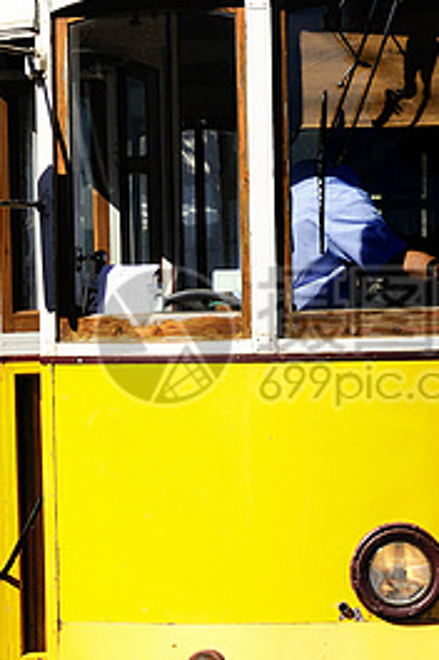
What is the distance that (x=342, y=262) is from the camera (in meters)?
5.82

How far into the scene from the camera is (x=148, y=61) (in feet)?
19.9

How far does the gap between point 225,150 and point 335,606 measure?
1.28 m

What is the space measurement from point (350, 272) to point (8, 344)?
146 centimetres

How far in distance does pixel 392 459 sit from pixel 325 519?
0.24 m

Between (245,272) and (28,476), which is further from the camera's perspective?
(28,476)

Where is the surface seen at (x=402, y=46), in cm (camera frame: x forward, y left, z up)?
(579, -49, 77)

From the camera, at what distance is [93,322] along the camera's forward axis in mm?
6103

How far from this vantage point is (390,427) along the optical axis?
226 inches

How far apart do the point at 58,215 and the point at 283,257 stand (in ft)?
2.38

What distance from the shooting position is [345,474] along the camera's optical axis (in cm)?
574

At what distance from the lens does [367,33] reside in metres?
5.79

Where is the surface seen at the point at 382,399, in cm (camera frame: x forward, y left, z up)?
(576, -44, -19)

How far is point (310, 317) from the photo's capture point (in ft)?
19.1

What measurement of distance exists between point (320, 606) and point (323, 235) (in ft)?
3.28

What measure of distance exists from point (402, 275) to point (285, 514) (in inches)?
28.5

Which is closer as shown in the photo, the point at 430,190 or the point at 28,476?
the point at 430,190

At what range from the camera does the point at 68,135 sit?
6.16 metres

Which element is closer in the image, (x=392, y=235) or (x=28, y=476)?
(x=392, y=235)

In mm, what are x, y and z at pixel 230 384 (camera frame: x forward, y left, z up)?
(5832, -31, -149)

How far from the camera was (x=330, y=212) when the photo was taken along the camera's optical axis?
5.81 metres
